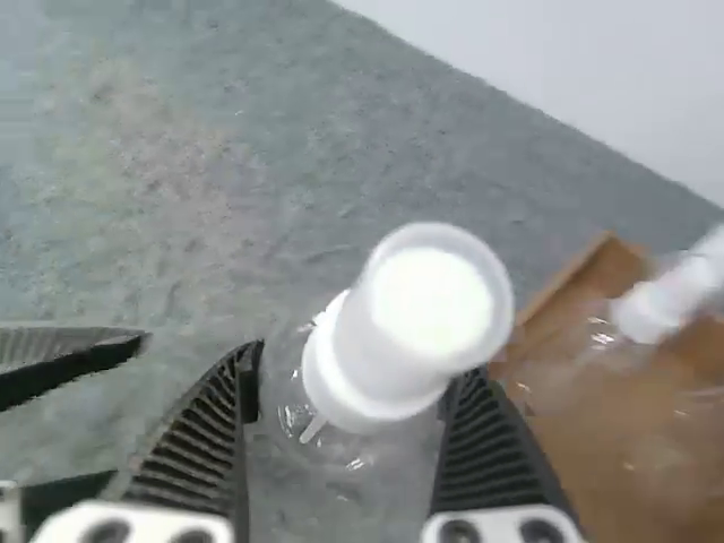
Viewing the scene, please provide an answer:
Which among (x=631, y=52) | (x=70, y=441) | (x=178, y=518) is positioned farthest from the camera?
(x=631, y=52)

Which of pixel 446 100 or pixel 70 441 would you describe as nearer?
pixel 70 441

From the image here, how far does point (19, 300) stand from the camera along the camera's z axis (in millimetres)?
331

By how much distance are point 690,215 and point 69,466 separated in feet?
1.737

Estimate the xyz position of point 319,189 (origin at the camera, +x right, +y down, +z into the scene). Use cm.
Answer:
(-4.4, -7.0, 43.0)

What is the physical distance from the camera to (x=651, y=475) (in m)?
0.339

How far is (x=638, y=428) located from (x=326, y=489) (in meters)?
0.222

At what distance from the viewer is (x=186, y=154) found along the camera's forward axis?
417mm

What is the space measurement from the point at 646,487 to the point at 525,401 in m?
0.091

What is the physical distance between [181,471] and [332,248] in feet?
1.038

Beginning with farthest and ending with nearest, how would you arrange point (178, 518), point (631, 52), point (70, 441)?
point (631, 52) → point (70, 441) → point (178, 518)

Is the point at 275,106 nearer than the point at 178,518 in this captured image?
No

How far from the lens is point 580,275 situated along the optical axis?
0.398 m

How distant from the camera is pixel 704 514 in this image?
1.055ft

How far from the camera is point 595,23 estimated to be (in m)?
0.436

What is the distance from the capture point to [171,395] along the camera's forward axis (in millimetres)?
317

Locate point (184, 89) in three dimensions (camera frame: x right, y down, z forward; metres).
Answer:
(-0.171, -0.167, 0.470)

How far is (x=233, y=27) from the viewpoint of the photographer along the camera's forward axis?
0.529 meters

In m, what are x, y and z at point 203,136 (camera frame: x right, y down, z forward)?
(-0.145, -0.117, 0.441)

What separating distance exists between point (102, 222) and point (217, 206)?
0.082 meters

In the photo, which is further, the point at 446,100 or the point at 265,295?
the point at 446,100

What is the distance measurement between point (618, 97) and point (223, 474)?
50.1 centimetres

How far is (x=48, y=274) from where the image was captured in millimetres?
344
